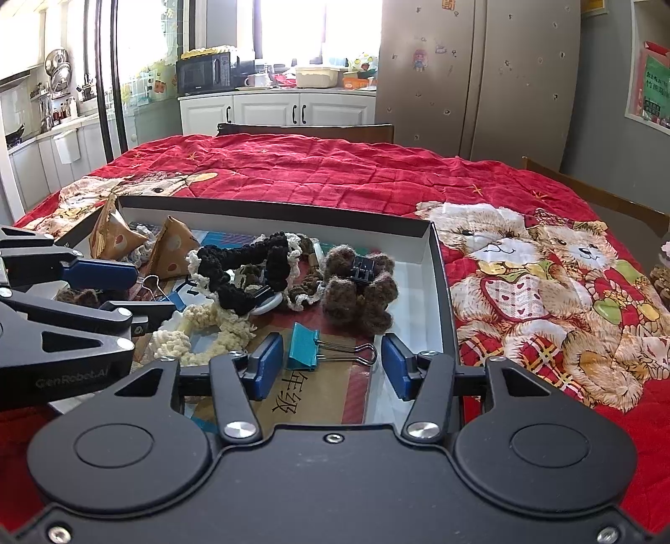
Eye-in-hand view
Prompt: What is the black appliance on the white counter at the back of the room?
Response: A microwave

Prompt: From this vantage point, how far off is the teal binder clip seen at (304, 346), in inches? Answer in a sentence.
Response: From where the picture was taken, the teal binder clip seen at (304, 346) is about 6.5 inches away.

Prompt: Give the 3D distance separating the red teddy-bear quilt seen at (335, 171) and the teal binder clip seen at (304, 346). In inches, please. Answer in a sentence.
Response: Between the red teddy-bear quilt seen at (335, 171) and the teal binder clip seen at (304, 346), the distance is 12.3 inches.

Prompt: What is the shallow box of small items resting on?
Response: The box is resting on a table covered with a red quilt.

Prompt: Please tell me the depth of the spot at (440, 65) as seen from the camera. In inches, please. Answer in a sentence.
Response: From the lens, the spot at (440, 65) is about 41.4 inches away.

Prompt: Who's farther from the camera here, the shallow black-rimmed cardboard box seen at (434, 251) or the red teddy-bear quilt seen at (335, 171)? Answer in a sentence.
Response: Of the shallow black-rimmed cardboard box seen at (434, 251) and the red teddy-bear quilt seen at (335, 171), the one farther from the camera is the red teddy-bear quilt.

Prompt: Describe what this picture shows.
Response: A black robot gripper with blue-tipped fingers is in front of a shallow box of hair ties, clips and other small items on a table with a red quilted cover, with a kitchen behind it.

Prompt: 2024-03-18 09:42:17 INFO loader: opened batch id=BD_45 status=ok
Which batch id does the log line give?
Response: The batch id is BD_45.

